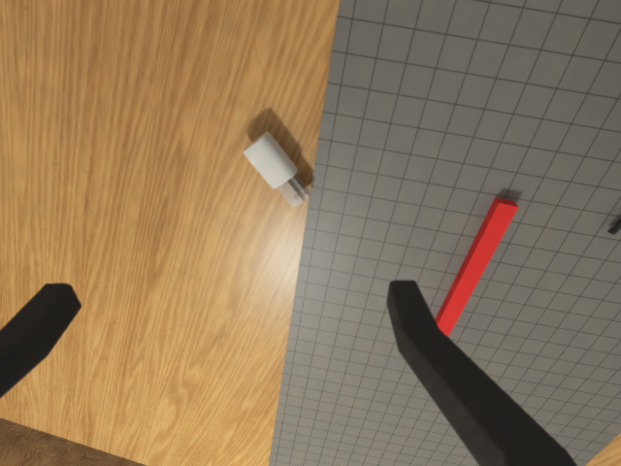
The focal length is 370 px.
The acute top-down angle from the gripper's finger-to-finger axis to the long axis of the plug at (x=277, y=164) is 54°.
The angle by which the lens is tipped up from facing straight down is 32°.
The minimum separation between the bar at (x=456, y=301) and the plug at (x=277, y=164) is 97 millimetres.
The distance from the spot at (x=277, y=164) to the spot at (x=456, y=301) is 138 millimetres.
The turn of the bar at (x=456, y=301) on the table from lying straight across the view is 80°.
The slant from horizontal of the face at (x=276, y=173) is 0°.
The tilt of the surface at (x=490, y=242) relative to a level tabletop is 0°.
